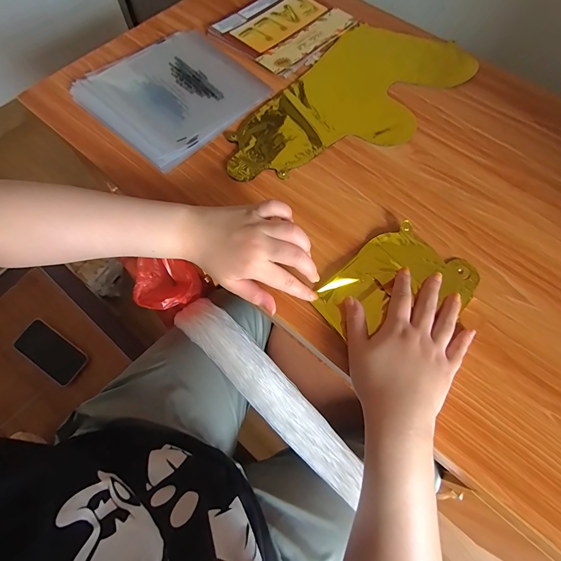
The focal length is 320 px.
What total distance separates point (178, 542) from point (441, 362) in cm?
30.8

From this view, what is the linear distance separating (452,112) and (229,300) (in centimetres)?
47.7

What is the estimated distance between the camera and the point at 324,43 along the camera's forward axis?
1.717 feet

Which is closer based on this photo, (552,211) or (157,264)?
(552,211)

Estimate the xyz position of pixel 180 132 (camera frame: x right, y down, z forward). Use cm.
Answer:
(-13.6, -20.3, 43.9)

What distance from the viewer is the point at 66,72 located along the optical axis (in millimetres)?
482

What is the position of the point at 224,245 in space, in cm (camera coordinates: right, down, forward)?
(-5.6, -3.5, 32.2)

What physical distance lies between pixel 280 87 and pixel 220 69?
99 millimetres

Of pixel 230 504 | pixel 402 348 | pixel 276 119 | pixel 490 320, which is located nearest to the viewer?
pixel 402 348

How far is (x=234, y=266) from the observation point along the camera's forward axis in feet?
1.052

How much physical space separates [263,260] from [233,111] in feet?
0.885

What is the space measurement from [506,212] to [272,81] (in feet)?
1.243

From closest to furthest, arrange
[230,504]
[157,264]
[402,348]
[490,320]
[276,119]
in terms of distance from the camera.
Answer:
1. [402,348]
2. [490,320]
3. [230,504]
4. [276,119]
5. [157,264]

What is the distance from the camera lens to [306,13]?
1.797 ft

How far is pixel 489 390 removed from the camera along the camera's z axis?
326mm

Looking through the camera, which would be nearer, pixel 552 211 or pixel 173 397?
pixel 552 211

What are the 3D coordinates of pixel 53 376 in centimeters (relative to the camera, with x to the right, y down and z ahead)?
(-44.9, 18.9, 63.7)

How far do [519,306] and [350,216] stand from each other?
215mm

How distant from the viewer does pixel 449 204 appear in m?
0.412

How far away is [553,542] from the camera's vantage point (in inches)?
10.95

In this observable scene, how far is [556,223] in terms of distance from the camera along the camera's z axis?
402mm

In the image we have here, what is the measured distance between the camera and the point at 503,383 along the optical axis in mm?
328

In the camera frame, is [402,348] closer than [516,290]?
Yes
